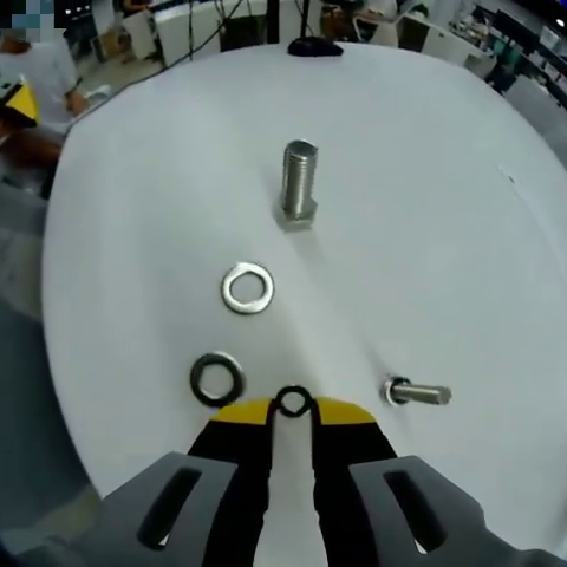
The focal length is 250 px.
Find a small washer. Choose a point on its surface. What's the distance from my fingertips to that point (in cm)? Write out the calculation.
Where the fingertips would meet: pixel (292, 404), depth: about 12.5 cm
Small washer: pixel (256, 306), depth: about 15.7 cm
Forward = object depth - fingertip depth = 15.7 - 12.5 = 3.2 cm
Right of the fingertips: about -2.2 cm
Down from the fingertips: about -5.1 cm
Total distance = sqrt(forward^2 + right^2 + down^2) = sqrt(3.2^2 + (-2.2)^2 + (-5.1)^2) = 6.4 cm
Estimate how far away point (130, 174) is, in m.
0.197
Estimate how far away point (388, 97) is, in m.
0.251
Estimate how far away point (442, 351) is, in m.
0.151
